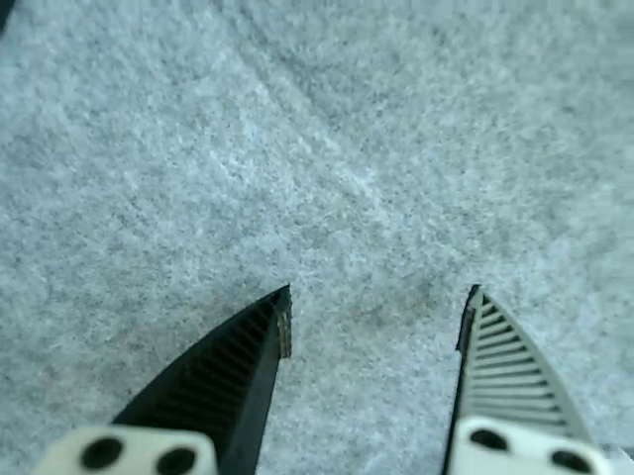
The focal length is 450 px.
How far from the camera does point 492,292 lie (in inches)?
5.20

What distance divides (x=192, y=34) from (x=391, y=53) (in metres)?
0.046

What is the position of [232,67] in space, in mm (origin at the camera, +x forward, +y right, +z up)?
(106, -20, 40)

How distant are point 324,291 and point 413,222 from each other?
0.107 ft

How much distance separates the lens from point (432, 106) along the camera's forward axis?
0.110 m

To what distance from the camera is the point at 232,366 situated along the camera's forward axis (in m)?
0.098

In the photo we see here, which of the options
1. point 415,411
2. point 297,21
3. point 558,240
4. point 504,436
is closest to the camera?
point 504,436

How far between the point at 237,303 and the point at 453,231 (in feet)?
0.215

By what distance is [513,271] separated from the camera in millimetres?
129

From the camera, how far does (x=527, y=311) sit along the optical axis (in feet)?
0.442

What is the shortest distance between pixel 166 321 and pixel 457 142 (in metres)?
0.097

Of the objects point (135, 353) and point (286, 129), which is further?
point (135, 353)

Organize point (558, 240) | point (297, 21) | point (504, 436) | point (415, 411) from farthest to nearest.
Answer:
1. point (415, 411)
2. point (558, 240)
3. point (297, 21)
4. point (504, 436)

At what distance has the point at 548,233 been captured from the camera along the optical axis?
12.4 centimetres

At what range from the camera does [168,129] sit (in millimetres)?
112

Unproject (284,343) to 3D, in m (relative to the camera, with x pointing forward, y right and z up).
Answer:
(0.120, -0.009, -0.028)

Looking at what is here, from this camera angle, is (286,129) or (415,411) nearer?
(286,129)

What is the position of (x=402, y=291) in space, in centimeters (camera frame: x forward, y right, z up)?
(13.1, 2.5, -1.5)

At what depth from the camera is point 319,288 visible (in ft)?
0.428

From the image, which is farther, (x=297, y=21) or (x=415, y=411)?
(x=415, y=411)

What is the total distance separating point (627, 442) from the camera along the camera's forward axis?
0.159 m
